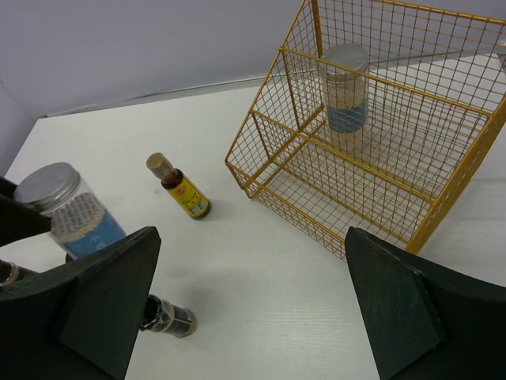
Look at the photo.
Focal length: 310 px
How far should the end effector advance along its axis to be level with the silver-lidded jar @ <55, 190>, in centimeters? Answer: 10.1 centimeters.
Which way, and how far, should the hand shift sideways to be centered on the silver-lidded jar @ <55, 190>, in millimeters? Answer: Left by 179 millimeters.
